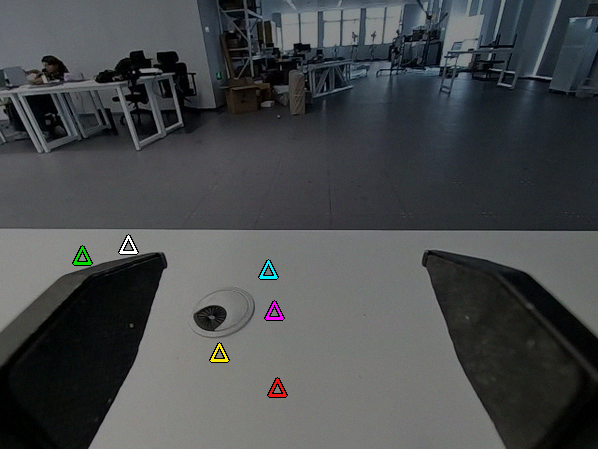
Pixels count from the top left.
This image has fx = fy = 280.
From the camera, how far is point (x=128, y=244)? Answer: Around 354 mm.
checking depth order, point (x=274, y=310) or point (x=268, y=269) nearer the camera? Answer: Point (x=274, y=310).
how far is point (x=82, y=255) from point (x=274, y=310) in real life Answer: 255 mm
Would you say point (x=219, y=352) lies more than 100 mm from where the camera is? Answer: Yes.
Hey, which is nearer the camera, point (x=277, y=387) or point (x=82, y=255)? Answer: That would be point (x=277, y=387).
